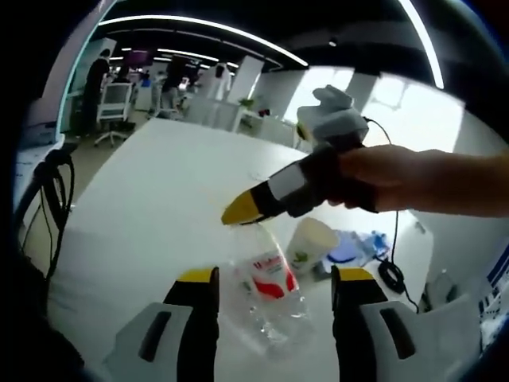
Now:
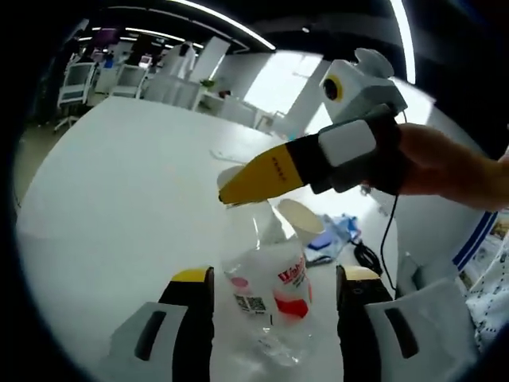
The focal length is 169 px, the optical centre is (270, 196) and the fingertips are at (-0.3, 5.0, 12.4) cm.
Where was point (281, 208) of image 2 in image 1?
[301, 225]
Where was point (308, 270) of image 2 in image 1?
[325, 281]
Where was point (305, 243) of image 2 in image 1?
[322, 256]
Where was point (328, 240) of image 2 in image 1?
[352, 255]
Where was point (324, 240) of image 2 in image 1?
[348, 255]
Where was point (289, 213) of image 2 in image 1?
[308, 230]
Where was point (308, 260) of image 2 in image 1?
[326, 271]
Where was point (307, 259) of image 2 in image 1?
[325, 269]
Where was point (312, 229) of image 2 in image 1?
[326, 244]
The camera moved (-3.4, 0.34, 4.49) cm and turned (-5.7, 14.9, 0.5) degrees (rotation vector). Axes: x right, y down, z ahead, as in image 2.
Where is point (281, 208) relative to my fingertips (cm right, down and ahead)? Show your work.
Match in image 1: (301, 225)
Lens distortion: small
Corrected for the turn = (301, 225) rotated by (5.7, -14.9, -0.5) degrees = (257, 207)
Disparity in x = 257 - 281 = -24 px
Pixels from centre = 257 - 270 = -13 px
Depth = (focal length · move right - pixels from centre · move ahead) / disparity = (169 · (-3.4) - (-13) · 4.49) / (-24) = (-574.6 - (-58.37)) / (-24) = -516.23 / (-24) = 21.5 cm
Right of the camera ≈ 1.3 cm
Down from the camera ≈ 1.4 cm
From the fingertips = (right, down, depth) - fingertips = (1.3, 1.4, 21.5) - (-0.3, 5.0, 12.4) = (1.6, -3.6, 9.1) cm
If I closed now, would that point be between the fingertips? no
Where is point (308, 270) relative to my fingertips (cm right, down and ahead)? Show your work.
Match in image 1: (325, 281)
Lens distortion: too large to triangulate
Depth ≈ 25.5 cm
Right of the camera ≈ 6.3 cm
Down from the camera ≈ 12.2 cm
From the fingertips = (right, down, depth) - fingertips = (6.3, 12.2, 25.5) - (-0.3, 5.0, 12.4) = (6.6, 7.2, 13.1) cm
If I closed now, would that point be between the fingertips? no
